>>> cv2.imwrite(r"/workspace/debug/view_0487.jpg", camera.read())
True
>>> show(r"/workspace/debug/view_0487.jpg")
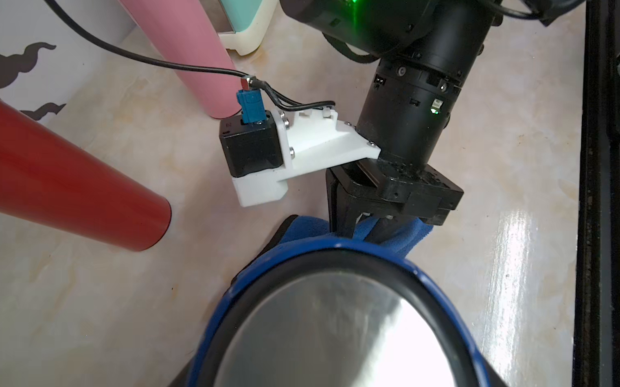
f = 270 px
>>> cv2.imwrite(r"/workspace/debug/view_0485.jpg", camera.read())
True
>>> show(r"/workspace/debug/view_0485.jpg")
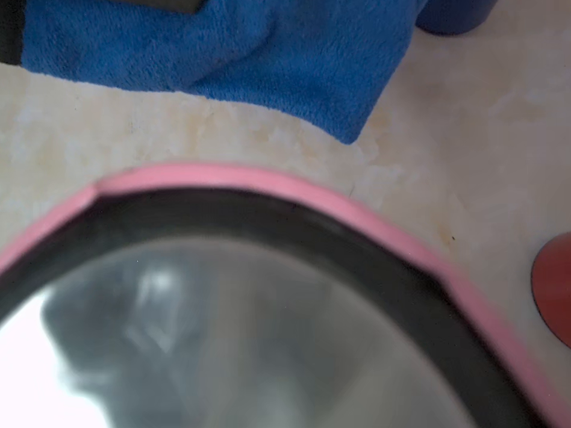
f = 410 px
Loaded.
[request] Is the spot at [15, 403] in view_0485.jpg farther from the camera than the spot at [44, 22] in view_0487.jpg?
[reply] no
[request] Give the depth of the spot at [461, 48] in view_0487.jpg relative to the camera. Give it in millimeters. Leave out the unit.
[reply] 146
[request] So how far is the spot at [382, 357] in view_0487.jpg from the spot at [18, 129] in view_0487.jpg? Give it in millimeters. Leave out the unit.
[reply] 255
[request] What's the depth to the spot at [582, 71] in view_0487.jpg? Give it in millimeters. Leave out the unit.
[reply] 305
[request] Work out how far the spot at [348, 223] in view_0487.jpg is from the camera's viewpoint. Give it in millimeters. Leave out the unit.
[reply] 193
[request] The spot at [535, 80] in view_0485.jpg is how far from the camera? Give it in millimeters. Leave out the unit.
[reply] 323
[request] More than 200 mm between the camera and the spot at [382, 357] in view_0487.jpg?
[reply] no
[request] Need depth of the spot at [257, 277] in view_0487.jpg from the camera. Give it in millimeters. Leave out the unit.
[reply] 75
